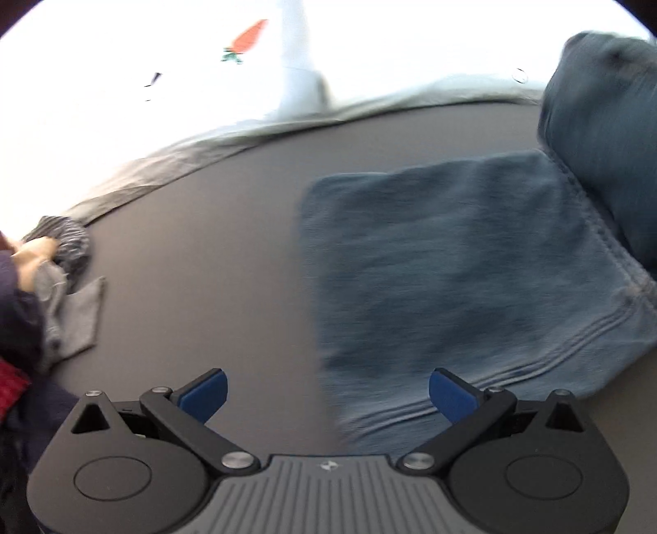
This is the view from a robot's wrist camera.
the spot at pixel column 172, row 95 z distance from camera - 29 centimetres
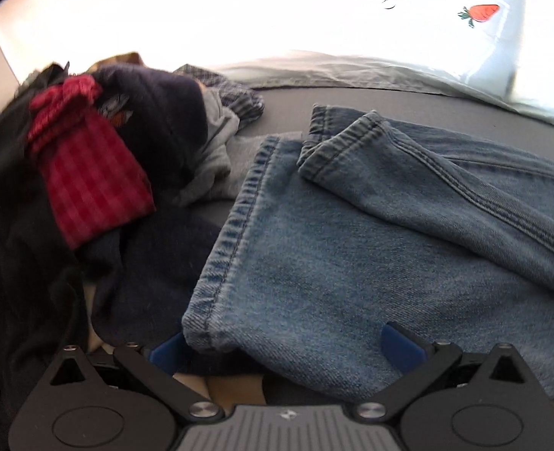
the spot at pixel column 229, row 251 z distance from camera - 15 centimetres
